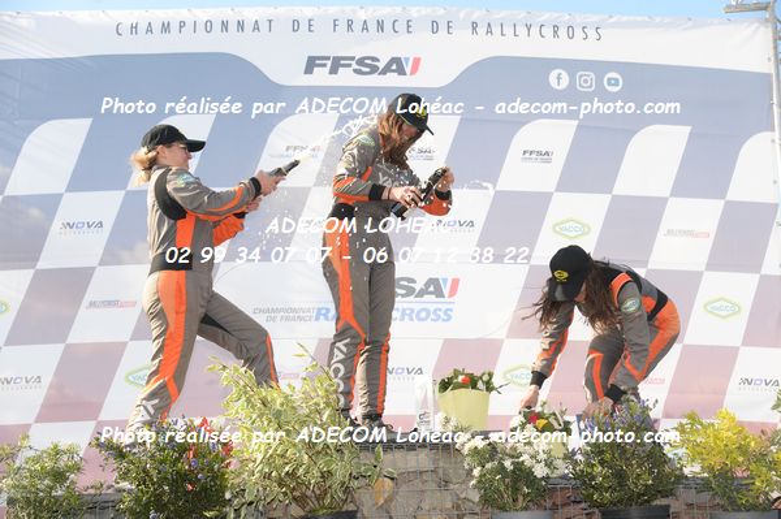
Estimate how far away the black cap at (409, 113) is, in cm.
745.0
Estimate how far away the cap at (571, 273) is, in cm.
720.0
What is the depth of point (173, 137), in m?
7.235
